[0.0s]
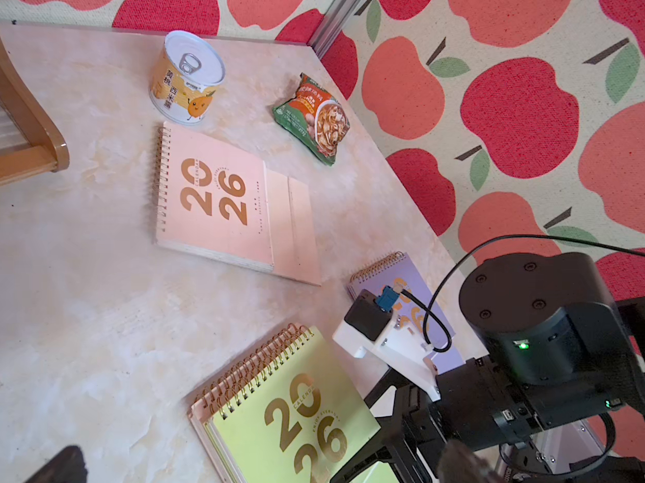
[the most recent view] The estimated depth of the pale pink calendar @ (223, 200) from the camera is 385 mm.
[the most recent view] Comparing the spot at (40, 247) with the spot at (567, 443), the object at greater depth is the spot at (567, 443).
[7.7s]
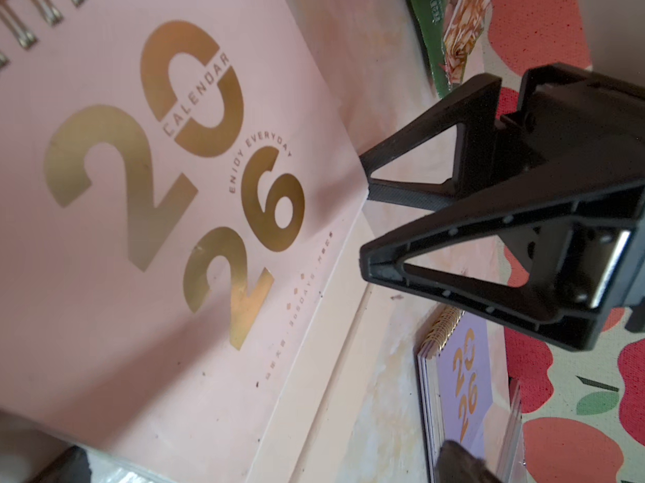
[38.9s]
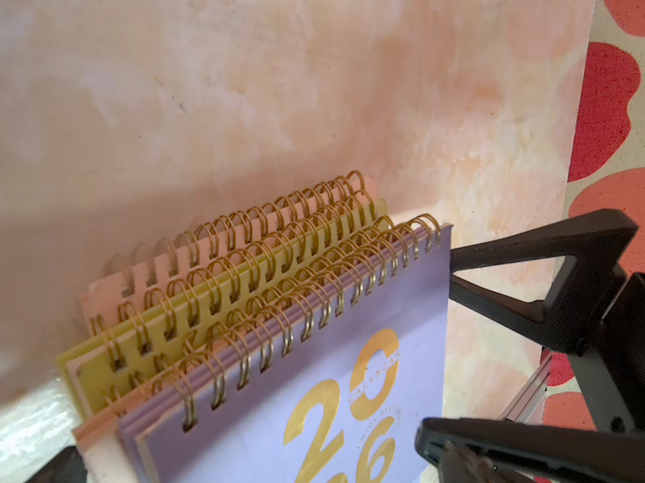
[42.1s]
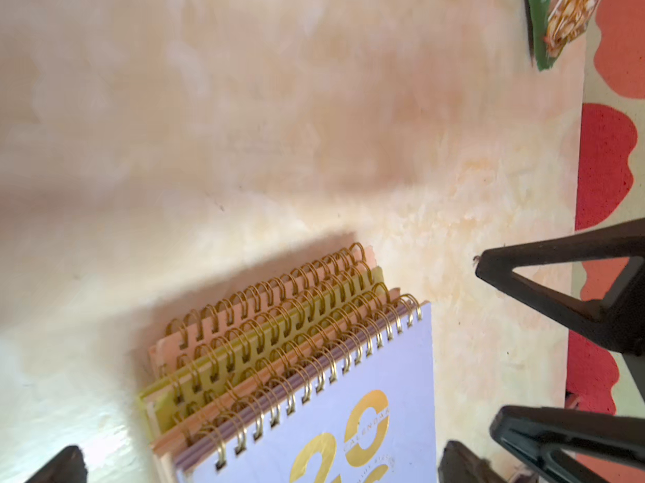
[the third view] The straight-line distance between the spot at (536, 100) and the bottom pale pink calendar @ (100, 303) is 455 mm.
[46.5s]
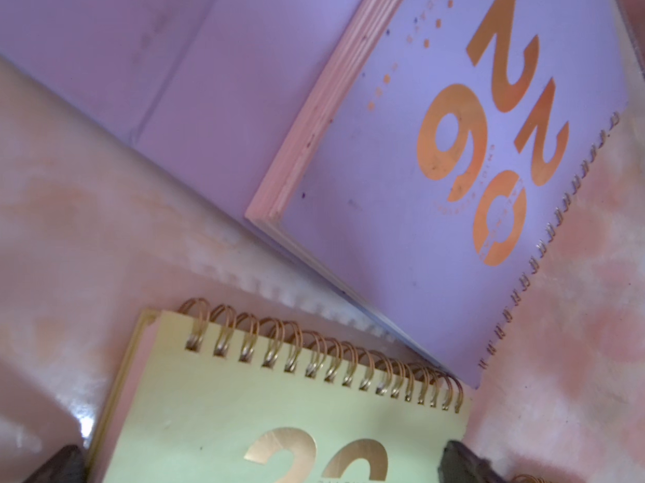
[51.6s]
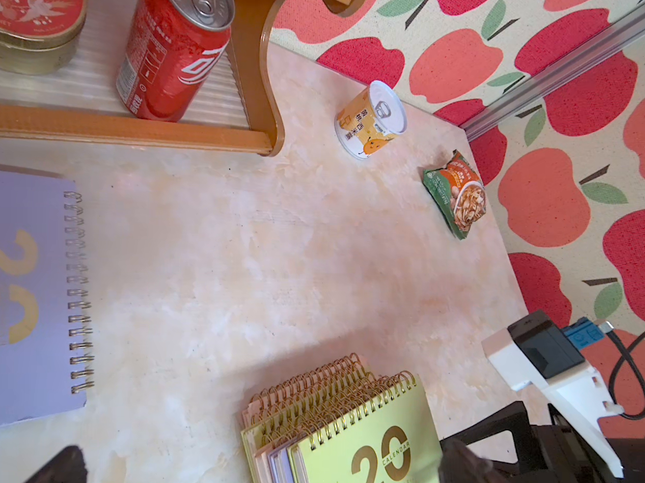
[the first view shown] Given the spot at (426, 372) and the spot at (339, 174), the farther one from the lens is the spot at (339, 174).
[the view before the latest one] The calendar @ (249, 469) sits 102 mm from the camera.
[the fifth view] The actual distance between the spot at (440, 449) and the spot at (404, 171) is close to 115 mm.
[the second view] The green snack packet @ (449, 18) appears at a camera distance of 289 mm.
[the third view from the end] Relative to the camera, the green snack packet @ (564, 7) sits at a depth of 425 mm.
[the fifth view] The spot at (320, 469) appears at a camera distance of 120 mm.
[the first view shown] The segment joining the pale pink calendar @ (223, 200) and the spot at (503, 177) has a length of 522 mm.
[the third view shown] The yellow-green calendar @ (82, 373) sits 81 mm from the camera.
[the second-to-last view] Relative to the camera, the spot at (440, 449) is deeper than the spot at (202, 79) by 73 mm.
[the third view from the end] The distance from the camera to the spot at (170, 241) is 152 mm.
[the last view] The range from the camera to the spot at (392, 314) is 450 mm.
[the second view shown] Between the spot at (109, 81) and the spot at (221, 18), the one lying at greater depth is the spot at (221, 18).
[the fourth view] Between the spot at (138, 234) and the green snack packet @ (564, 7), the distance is 482 mm.
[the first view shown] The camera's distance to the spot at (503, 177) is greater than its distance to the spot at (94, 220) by 402 mm.
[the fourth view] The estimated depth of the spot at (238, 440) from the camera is 119 mm.
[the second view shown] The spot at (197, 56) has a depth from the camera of 97 mm.
